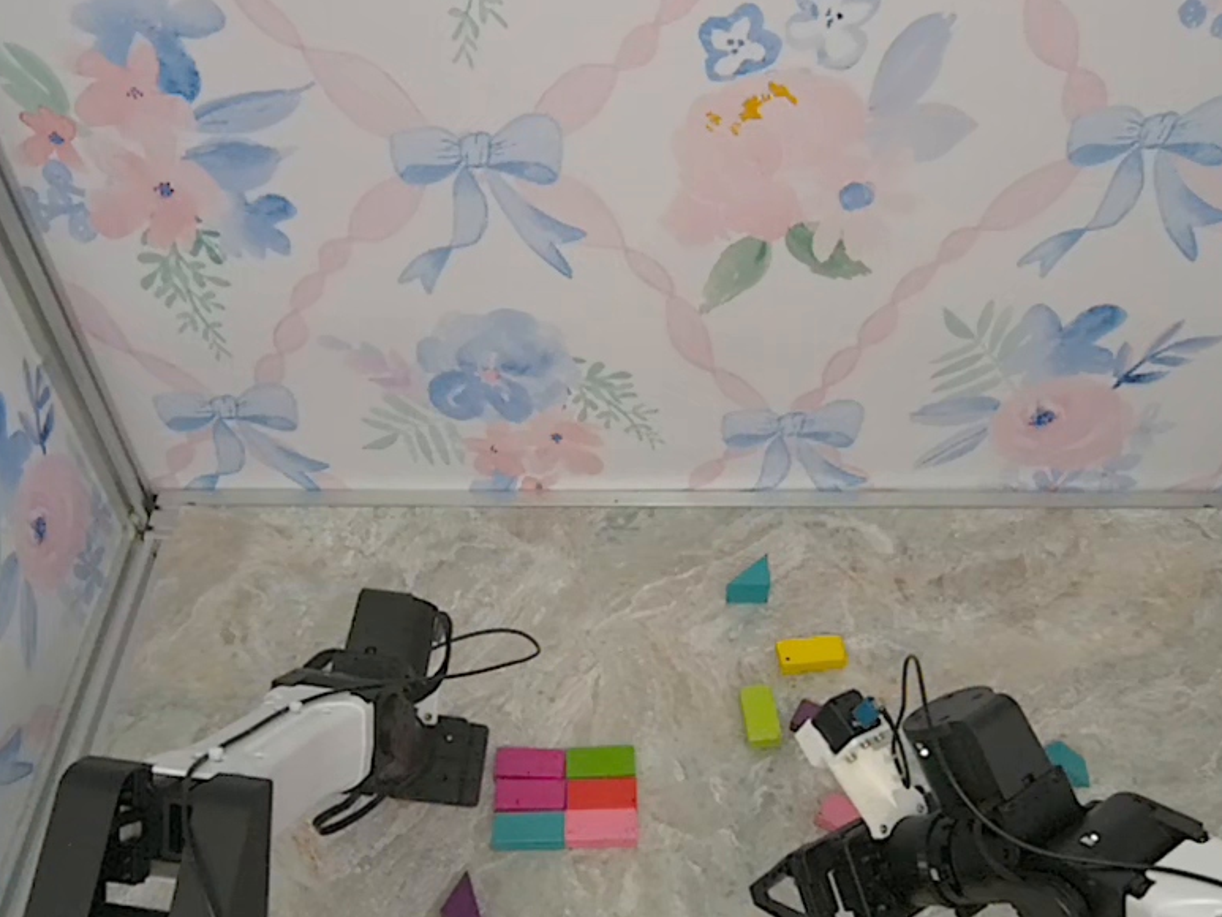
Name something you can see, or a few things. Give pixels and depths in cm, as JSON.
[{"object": "purple triangular block", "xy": [460, 913], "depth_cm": 92.3}, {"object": "yellow small block", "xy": [797, 658], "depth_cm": 109.8}, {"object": "lime green small block", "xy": [761, 707], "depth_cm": 106.3}]
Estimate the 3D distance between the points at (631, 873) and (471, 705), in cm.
22.0
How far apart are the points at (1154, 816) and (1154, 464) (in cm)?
73.6
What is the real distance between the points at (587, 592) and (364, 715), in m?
0.477
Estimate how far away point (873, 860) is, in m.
0.746
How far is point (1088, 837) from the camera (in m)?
0.618
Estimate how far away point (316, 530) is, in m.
1.211
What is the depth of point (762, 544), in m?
1.200
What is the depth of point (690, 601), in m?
1.151
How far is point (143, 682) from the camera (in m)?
1.099
